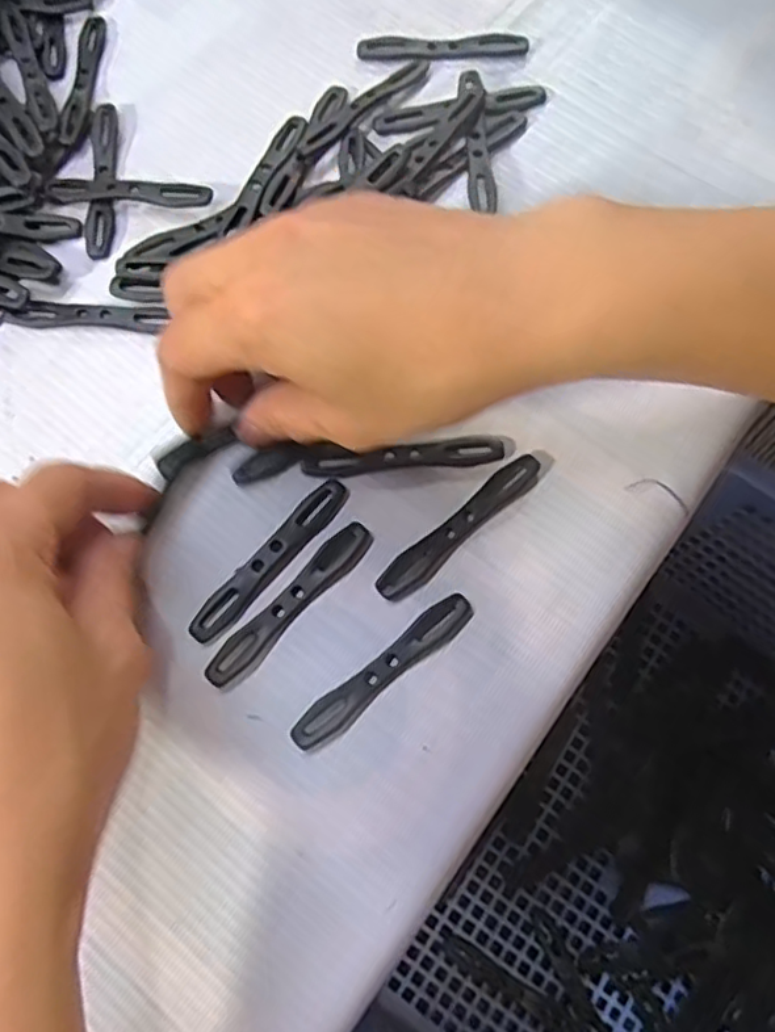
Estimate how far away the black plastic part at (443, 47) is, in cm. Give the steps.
Endpoints: (356, 50), (529, 45)
Actual size ≈ 7.1 cm
Size in pixels = √((529 − 356)² + (50 − 45)²) = 173 px
Focal length ≈ 770 px
Distance from the camera = focal length × actual size ÷ size in pixels = 770 × 7.1 ÷ 173 = 31.6 cm
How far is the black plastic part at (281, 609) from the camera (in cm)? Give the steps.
Endpoints: (210, 684), (366, 529)
Actual size ≈ 7.2 cm
Size in pixels = √((366 − 210)² + (684 − 529)²) = 220 px
Distance from the camera = focal length × actual size ÷ size in pixels = 770 × 7.2 ÷ 220 = 25.2 cm
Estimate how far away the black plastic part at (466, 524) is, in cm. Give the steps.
Endpoints: (381, 596), (540, 460)
Actual size ≈ 7.0 cm
Size in pixels = √((540 − 381)² + (596 − 460)²) = 209 px
Distance from the camera = focal length × actual size ÷ size in pixels = 770 × 7.0 ÷ 209 = 25.8 cm
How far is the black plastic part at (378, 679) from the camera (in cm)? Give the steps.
Endpoints: (295, 745), (468, 602)
Actual size ≈ 7.1 cm
Size in pixels = √((468 − 295)² + (745 − 602)²) = 224 px
Distance from the camera = focal length × actual size ÷ size in pixels = 770 × 7.1 ÷ 224 = 24.4 cm
